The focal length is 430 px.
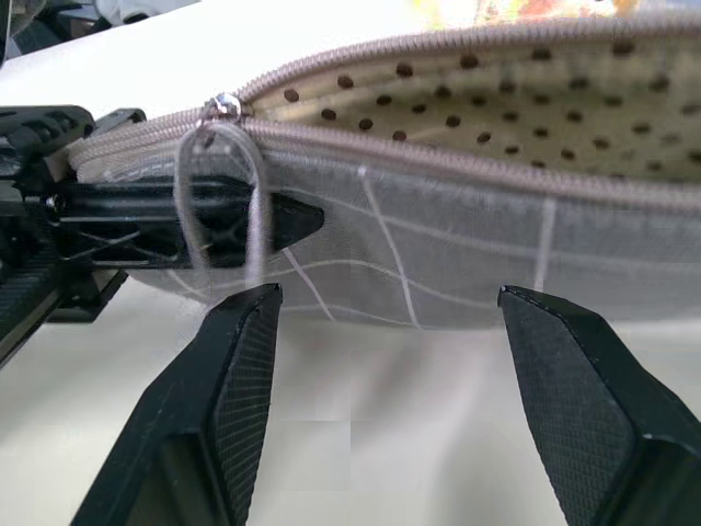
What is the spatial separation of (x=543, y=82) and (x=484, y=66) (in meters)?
0.013

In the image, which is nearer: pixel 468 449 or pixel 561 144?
pixel 561 144

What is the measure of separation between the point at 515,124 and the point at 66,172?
0.115 meters

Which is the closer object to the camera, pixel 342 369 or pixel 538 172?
pixel 538 172

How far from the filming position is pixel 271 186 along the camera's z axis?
107 millimetres

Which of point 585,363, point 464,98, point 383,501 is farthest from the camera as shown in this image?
point 383,501

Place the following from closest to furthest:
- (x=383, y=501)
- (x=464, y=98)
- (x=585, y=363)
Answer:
1. (x=585, y=363)
2. (x=464, y=98)
3. (x=383, y=501)

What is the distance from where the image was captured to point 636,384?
0.061 meters

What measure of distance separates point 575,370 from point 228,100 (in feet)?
0.288

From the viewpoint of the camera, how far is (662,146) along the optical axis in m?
0.092

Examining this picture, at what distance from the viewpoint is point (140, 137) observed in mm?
110

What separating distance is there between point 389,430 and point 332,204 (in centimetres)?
9.1

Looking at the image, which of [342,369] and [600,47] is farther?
[342,369]

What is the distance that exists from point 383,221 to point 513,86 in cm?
4.2

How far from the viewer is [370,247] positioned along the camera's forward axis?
120 mm

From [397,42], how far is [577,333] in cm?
6.4

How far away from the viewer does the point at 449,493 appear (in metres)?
0.137

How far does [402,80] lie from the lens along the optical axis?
0.091 metres

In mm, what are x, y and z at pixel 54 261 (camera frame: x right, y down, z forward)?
(-81, 0, 120)

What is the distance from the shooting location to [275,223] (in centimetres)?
11.0

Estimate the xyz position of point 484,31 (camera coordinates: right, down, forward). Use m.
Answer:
(0.026, -0.044, 0.082)

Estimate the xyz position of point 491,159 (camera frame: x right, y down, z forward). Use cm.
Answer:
(3.2, -2.3, 9.5)

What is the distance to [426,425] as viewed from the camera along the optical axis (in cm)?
15.6
